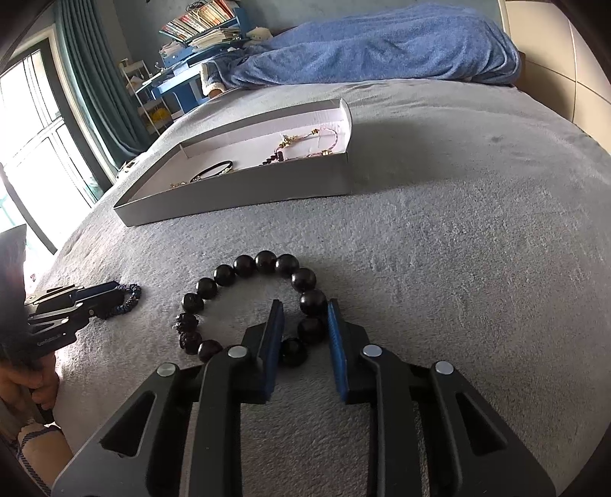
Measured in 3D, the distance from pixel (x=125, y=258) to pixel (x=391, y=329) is 26.5 cm.
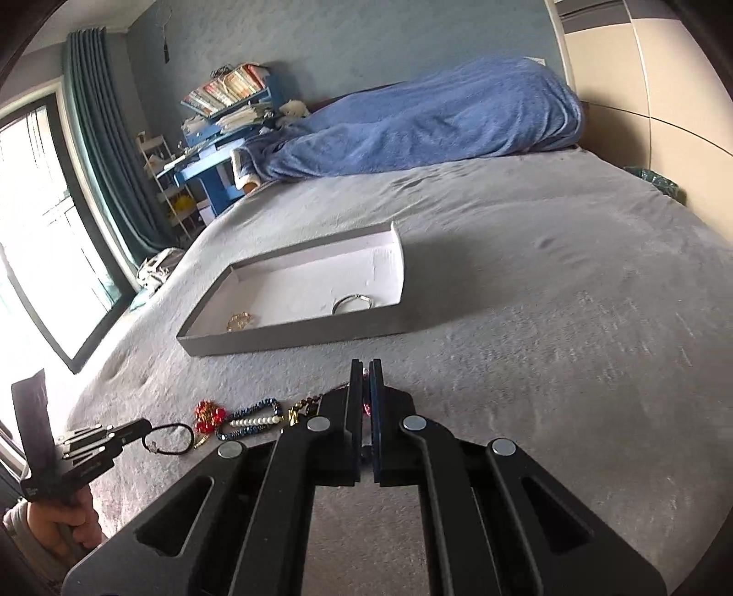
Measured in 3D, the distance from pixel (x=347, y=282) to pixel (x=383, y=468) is 31.1 cm.
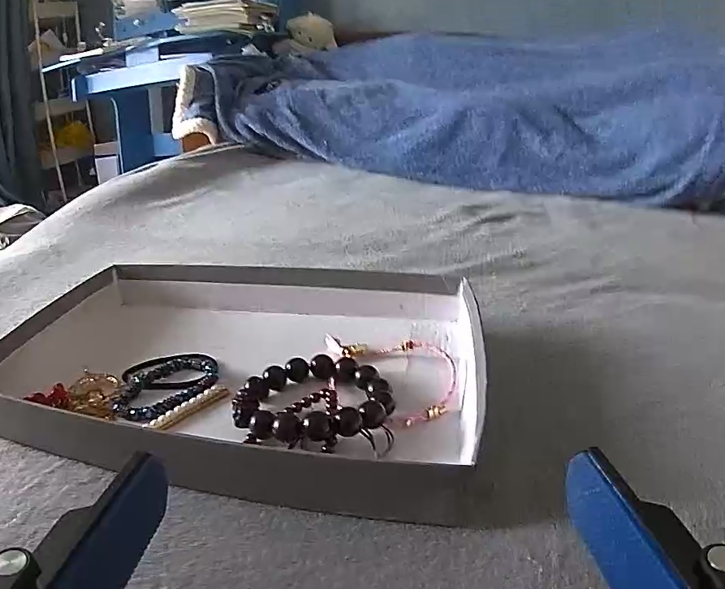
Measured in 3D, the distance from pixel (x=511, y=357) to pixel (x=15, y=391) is 33.3 cm.
